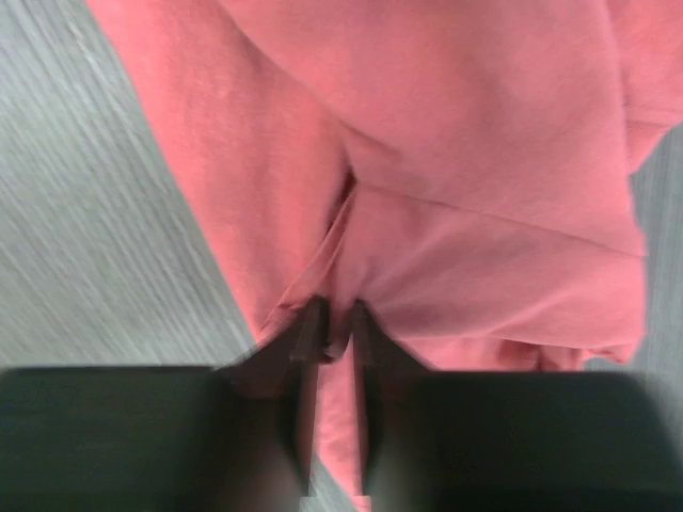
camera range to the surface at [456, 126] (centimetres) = 11
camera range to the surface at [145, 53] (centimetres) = 11
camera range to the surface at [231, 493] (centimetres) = 4
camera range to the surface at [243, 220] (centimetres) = 13
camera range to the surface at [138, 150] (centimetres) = 13
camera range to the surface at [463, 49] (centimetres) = 11
